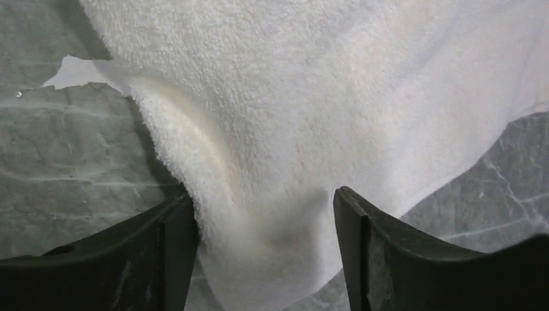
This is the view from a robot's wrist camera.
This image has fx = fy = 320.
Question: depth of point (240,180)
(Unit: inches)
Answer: about 5.5 in

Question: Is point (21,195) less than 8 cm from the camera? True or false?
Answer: false

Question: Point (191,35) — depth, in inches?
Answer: about 4.4 in

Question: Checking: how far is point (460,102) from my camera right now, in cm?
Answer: about 18.7 cm

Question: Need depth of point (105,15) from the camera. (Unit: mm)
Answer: about 103 mm

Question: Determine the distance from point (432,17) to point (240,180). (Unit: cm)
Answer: about 12.6 cm

